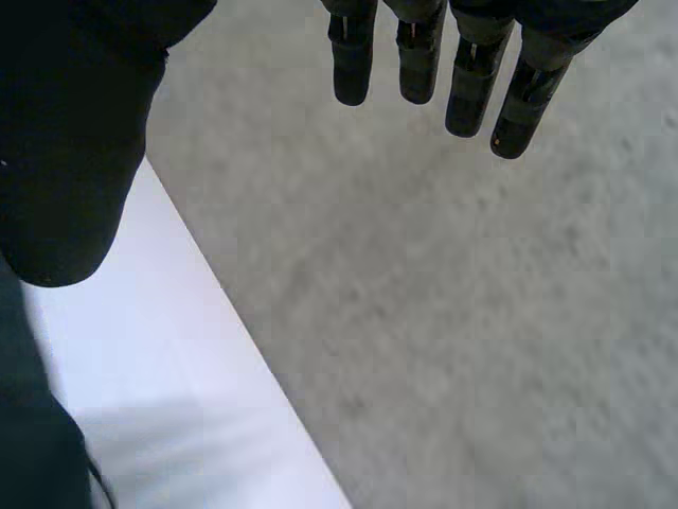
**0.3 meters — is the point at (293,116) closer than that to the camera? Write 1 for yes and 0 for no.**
0

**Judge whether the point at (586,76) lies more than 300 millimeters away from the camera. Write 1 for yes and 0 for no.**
1

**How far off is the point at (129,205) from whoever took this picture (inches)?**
about 21.6 inches

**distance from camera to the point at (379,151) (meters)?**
about 0.583 meters

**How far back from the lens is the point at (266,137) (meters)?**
about 0.653 meters

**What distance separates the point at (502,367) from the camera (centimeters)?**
about 47.6 centimeters

